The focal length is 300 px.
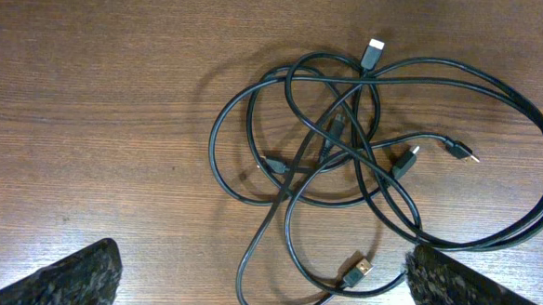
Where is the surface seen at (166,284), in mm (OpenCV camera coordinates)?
(-108, 135, 310)

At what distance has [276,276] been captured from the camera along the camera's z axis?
0.311 metres

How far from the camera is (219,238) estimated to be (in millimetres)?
308

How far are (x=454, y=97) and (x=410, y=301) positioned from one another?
0.216 m

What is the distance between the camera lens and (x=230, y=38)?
0.298 meters

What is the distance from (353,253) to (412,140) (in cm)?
13.0

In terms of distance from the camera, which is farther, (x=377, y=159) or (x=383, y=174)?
(x=377, y=159)

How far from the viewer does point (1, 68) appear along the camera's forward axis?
29.7cm

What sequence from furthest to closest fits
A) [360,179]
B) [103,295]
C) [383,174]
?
[360,179] > [383,174] > [103,295]

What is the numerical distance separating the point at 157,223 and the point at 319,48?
0.787 ft

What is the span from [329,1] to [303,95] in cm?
9.7

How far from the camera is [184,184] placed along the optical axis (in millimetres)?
305

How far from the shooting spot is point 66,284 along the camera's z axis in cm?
6.9

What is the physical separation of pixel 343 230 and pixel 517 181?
186 millimetres

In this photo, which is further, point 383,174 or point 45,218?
point 45,218

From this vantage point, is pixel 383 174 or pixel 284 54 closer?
pixel 383 174

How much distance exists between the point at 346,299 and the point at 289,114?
200 mm

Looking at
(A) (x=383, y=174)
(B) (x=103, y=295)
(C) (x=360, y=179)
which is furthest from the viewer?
(C) (x=360, y=179)

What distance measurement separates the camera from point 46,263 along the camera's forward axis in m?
0.307

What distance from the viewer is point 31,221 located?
1.000 ft

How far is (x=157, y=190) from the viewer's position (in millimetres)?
305

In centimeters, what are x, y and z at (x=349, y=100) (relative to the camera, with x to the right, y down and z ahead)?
(7.8, -5.2, 30.2)

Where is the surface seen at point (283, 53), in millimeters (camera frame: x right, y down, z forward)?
(12, -98, 300)
